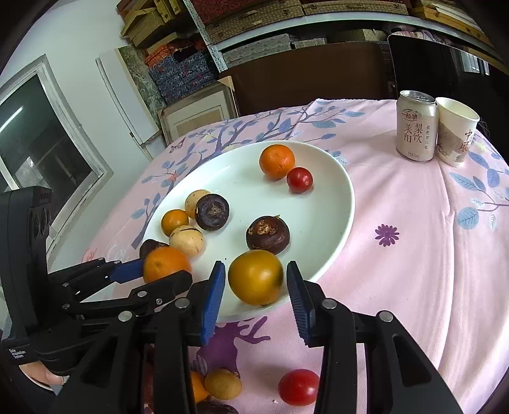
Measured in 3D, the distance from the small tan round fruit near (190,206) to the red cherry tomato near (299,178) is 13.5 cm.
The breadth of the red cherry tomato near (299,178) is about 2.9 cm.
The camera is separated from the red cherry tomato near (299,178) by 21.0 cm.
